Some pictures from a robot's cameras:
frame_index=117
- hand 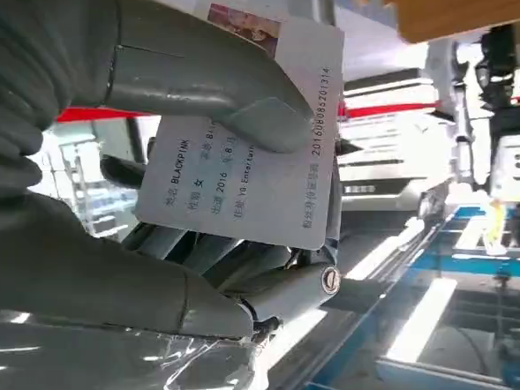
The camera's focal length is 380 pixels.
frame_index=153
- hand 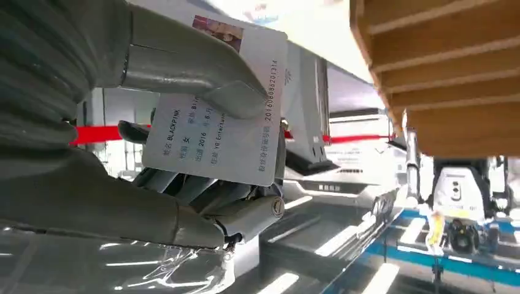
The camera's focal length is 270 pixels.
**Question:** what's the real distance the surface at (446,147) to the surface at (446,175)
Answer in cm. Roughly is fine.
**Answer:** 188

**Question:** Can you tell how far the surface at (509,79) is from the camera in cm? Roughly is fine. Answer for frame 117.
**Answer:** 177

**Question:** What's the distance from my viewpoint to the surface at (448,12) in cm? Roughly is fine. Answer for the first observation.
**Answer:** 20

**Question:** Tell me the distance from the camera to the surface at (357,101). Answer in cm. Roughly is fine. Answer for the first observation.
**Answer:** 725

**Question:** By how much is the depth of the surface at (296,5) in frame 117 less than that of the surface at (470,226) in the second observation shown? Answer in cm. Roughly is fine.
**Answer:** 39

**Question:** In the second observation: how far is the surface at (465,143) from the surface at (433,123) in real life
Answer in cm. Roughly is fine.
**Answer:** 3

